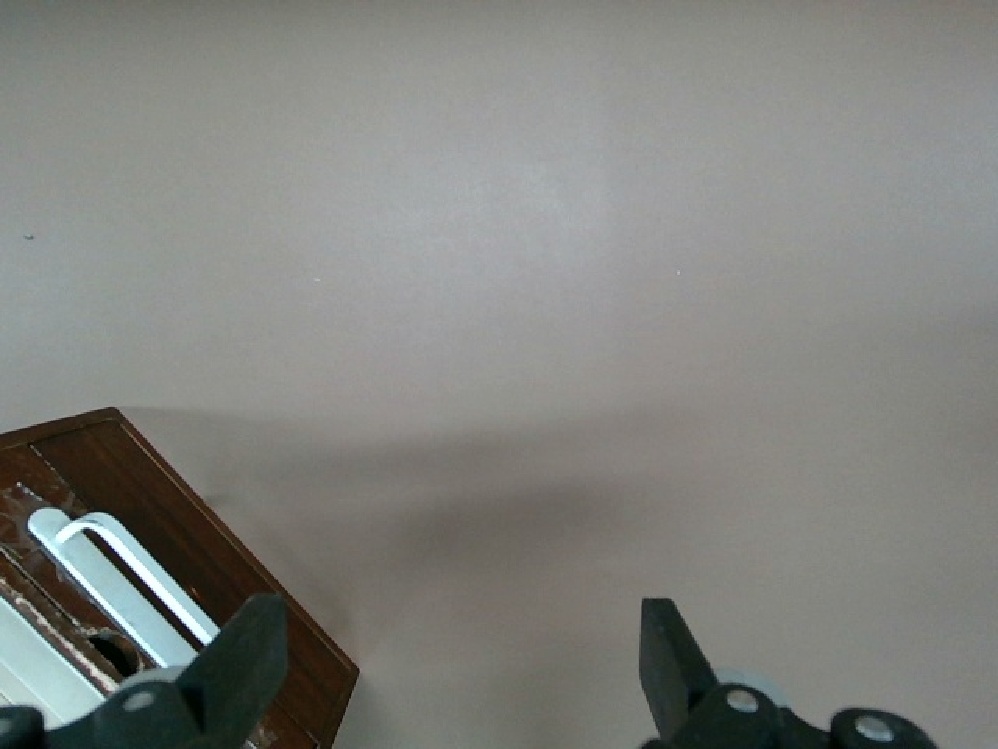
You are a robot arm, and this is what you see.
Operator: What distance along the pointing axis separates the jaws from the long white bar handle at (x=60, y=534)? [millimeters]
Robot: 242 millimeters.
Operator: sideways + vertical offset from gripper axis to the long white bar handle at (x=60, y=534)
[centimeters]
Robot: Left 29.4 centimeters, down 9.3 centimeters.
